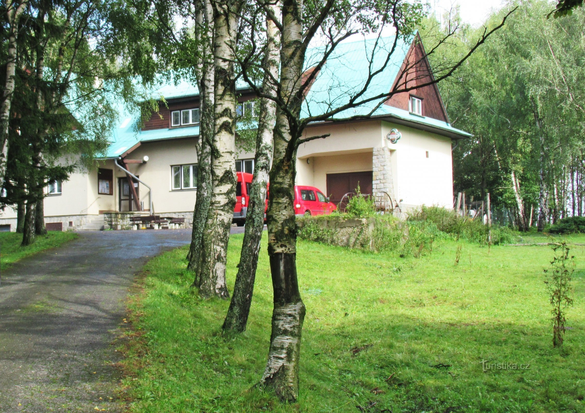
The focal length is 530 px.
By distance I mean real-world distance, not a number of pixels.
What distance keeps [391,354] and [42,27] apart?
462 inches

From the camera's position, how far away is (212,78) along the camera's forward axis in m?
10.6

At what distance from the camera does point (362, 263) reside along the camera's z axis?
13930 millimetres

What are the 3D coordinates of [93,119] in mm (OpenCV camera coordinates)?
(-7702, -3375, 20312)

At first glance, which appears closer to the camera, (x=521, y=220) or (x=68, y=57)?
(x=68, y=57)

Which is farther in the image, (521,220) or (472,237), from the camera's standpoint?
(521,220)

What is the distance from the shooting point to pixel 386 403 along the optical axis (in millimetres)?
5598

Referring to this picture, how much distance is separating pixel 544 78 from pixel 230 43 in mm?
24380

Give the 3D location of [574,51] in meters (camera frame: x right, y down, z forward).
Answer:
(14.78, -8.12, 27.56)

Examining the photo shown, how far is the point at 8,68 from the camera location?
11.9 metres

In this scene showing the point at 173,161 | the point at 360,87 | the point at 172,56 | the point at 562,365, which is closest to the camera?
the point at 562,365

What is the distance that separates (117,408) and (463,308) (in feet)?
21.5

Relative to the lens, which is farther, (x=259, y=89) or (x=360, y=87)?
(x=360, y=87)

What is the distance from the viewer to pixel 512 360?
6430mm

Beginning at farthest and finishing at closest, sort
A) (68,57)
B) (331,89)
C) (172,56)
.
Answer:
(68,57), (172,56), (331,89)

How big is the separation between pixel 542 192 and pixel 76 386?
30254 millimetres

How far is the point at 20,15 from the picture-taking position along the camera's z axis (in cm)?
1259

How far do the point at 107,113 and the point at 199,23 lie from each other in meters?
10.3

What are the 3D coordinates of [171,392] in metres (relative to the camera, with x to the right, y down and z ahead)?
(-1.14, 1.75, 4.95)

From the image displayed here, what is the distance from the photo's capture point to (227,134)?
28.2ft

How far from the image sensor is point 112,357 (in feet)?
18.9

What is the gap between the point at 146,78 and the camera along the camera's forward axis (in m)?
16.1

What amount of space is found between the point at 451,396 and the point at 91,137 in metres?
18.7
